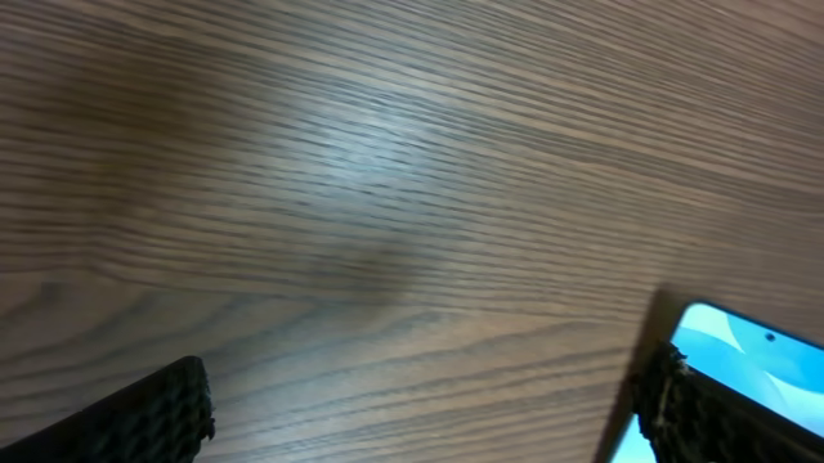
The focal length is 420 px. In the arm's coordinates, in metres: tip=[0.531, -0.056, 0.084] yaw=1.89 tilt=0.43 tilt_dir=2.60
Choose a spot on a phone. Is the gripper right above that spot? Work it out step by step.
Phone: at (728, 358)
Going straight down, the gripper lands at: (342, 276)
Gap right in the picture ≈ 0.215 m
Gap up in the picture ≈ -0.063 m
Picture right, in the arm's axes = (cos(yaw), sin(yaw)) = (cos(1.89), sin(1.89)) = (-0.314, 0.949)
Picture up, in the arm's axes = (-sin(yaw), cos(yaw)) = (-0.949, -0.314)
Move = gap right × picture right + gap up × picture up = 0.215 × (-0.314, 0.949) + (-0.063) × (-0.949, -0.314) = (-0.008, 0.224) m
New position = tip + move = (0.531, -0.056) + (-0.008, 0.224) = (0.523, 0.168) m
Distance to move = √((-0.008)² + 0.224²) = 0.224 m
Lined up (within 0.02 m)? 0.224 ≥ 0.02, so no
